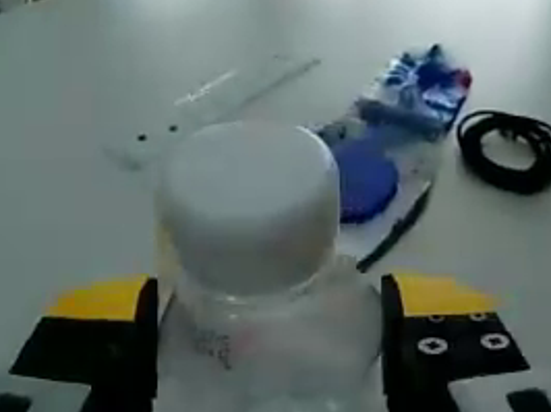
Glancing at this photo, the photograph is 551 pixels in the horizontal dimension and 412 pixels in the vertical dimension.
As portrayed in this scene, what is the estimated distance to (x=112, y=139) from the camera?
1.369 feet

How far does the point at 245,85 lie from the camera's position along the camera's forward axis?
0.49m

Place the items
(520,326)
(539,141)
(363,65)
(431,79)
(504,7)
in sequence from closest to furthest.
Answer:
(520,326), (539,141), (431,79), (363,65), (504,7)

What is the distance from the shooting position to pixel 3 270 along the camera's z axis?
0.30 metres

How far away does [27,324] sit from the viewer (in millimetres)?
268

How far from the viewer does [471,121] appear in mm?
444

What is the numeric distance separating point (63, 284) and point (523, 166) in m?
0.42

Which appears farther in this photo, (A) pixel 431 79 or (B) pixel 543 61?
(B) pixel 543 61

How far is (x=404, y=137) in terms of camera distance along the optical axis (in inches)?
15.71

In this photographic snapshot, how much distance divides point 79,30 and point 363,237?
569 millimetres

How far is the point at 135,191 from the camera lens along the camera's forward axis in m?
0.37

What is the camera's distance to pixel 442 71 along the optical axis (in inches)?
19.13

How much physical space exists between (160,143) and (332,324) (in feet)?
1.14

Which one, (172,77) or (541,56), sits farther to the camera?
(541,56)

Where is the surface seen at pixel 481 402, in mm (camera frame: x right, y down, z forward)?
(34, 36, 65)

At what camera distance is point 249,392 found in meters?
0.10

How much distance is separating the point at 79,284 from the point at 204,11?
1.736 feet

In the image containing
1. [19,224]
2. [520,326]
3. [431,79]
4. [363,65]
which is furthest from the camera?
[363,65]

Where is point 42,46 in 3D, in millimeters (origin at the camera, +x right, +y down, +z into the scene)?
(-364, -226, 575)

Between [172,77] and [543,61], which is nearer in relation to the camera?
[172,77]

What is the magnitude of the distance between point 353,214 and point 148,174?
183mm

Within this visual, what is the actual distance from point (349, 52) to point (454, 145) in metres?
0.22

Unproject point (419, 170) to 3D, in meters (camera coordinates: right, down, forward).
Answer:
(0.126, -0.027, 0.369)
